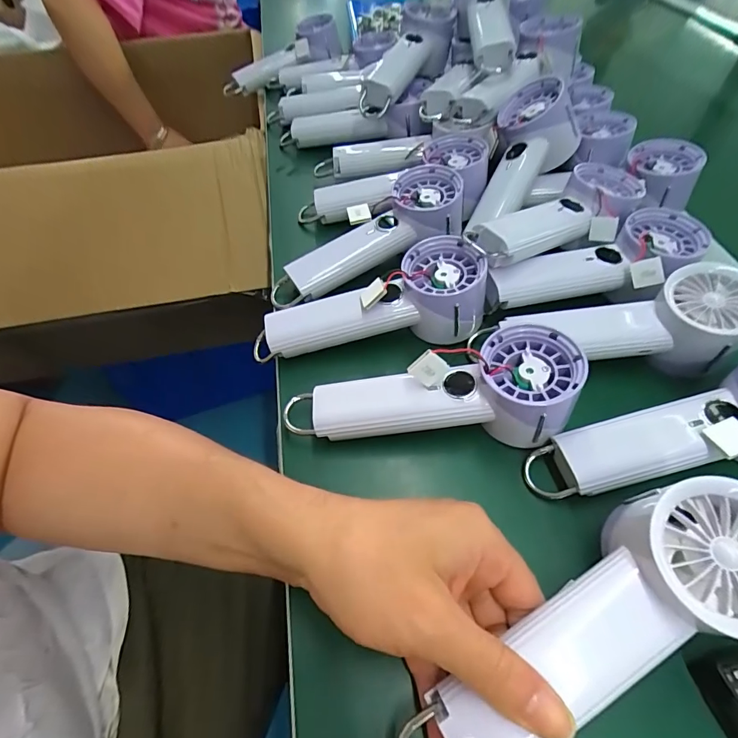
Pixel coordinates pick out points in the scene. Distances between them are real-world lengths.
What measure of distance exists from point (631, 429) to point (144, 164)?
26.70 inches

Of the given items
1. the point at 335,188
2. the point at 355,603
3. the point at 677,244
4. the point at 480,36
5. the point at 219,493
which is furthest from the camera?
the point at 480,36

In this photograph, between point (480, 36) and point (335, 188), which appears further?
point (480, 36)

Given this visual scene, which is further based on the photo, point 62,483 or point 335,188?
point 335,188

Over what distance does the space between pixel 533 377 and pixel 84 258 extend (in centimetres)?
72.6

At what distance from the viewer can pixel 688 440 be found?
0.831 ft

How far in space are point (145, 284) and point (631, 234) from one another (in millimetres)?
682

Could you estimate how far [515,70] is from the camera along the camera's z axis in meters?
0.424

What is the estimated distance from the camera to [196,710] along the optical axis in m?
0.348

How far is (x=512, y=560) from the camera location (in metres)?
0.200

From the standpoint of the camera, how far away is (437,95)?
432 mm

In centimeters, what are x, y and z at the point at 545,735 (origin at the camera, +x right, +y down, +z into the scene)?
(6.7, 14.0, 16.2)

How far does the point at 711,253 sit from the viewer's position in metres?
0.324

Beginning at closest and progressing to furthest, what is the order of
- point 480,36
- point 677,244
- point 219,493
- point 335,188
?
point 219,493, point 677,244, point 335,188, point 480,36

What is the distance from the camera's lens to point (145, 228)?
65.4 centimetres

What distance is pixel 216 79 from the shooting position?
0.627 meters

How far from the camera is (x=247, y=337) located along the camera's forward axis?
792mm

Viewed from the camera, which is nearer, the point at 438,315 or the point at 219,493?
the point at 219,493

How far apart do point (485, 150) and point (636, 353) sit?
0.776 feet

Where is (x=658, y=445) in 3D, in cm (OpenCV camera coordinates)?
(17.5, 4.6, 25.5)

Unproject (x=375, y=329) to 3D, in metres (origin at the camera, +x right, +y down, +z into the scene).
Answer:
(0.005, -0.030, 0.325)

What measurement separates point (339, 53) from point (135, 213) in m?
0.380

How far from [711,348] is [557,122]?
241mm
